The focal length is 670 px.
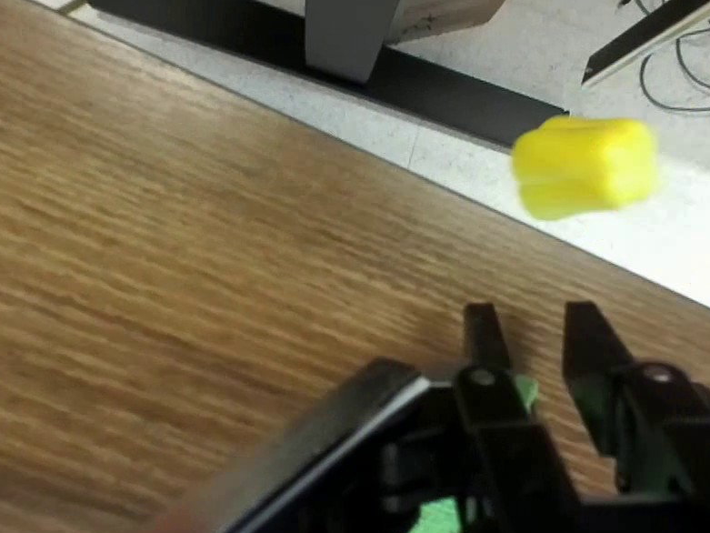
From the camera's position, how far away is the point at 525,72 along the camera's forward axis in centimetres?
90.2

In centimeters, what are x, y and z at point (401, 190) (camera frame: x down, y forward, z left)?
(-2.2, 18.9, -1.3)

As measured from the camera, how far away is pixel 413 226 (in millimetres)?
189

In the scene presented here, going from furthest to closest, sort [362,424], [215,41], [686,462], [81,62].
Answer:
[215,41], [81,62], [362,424], [686,462]

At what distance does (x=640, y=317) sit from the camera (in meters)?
0.194

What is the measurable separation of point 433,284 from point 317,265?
3.3 cm

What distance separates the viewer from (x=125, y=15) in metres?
0.867

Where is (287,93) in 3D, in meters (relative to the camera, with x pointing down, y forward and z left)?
(-0.226, 0.890, 0.085)

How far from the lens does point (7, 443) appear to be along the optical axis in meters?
0.185

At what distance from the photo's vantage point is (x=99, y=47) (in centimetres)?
18.4

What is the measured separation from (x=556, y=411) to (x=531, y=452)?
0.349 ft

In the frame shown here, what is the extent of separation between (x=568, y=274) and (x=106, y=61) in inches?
5.49

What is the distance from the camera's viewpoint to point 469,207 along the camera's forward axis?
190mm

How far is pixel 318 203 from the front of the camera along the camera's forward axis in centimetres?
18.8

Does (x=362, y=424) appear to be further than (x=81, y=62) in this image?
No

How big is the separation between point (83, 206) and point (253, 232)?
44mm
